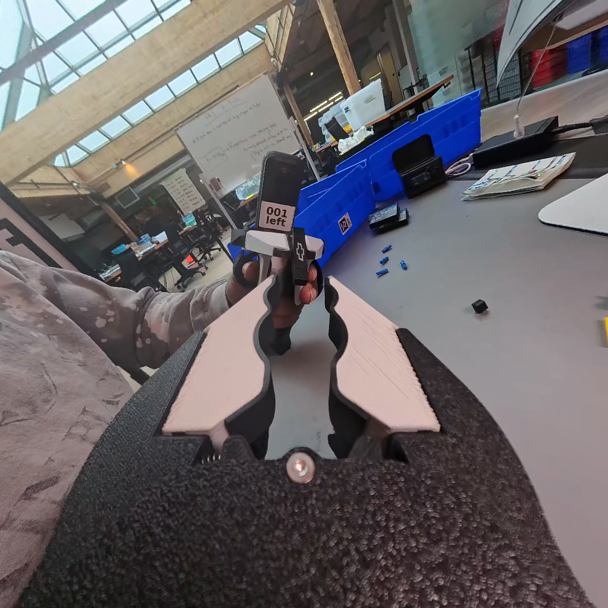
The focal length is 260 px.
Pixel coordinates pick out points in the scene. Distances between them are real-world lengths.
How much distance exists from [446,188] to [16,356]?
24.70 inches

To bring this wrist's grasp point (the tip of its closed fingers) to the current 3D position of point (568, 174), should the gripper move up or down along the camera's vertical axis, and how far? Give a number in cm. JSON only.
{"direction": "up", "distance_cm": 14.7}

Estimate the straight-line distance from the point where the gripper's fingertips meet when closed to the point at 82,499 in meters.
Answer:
0.123

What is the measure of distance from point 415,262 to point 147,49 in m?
6.082

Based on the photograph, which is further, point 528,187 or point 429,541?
point 528,187

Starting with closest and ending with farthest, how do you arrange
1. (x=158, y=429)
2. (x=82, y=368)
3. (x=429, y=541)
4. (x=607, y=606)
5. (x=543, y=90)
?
(x=429, y=541)
(x=158, y=429)
(x=607, y=606)
(x=82, y=368)
(x=543, y=90)

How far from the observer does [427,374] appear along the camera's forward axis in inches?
3.05

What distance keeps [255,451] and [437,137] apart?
2.232 feet

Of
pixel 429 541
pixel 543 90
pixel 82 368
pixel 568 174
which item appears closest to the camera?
pixel 429 541

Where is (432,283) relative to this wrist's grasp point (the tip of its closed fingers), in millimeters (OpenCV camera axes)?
(140, -8, 125)

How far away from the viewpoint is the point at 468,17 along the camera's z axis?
12.300ft

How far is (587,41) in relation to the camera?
2985 mm

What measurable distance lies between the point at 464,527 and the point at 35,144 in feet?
22.095

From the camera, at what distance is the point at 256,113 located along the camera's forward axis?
2148mm

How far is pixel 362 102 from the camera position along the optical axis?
150.34 inches

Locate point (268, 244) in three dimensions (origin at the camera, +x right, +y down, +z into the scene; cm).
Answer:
(-2.4, -4.0, 17.2)

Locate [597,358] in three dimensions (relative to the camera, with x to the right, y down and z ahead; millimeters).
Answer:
(173, 32, 151)

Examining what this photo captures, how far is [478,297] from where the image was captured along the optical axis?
9.14 inches

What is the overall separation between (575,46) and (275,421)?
546.1cm

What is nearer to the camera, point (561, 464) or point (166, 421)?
point (166, 421)

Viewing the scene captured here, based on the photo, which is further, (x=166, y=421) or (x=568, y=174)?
(x=568, y=174)

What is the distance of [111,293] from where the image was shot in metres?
0.373

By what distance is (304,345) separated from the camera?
0.303 meters

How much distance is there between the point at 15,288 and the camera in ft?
0.858

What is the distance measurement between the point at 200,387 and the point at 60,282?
0.388 m

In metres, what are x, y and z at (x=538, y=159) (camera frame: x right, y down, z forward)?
(0.357, -0.221, 0.388)

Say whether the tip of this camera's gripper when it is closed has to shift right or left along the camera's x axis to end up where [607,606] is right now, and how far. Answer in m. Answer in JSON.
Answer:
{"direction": "right", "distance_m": 0.108}
